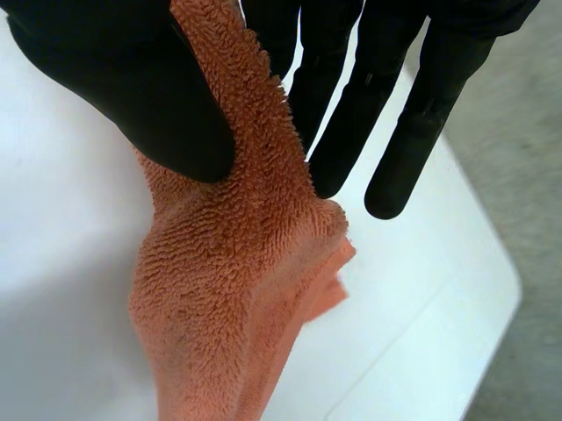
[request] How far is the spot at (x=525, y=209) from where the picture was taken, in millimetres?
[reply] 596 millimetres
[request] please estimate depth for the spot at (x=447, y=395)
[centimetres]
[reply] 40.1 centimetres
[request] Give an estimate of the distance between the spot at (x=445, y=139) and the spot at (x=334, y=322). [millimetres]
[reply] 475 millimetres
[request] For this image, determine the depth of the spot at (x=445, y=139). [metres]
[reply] 0.652 metres
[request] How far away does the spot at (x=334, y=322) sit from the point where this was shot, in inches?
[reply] 13.3 inches
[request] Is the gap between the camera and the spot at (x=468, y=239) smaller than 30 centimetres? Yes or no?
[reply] No
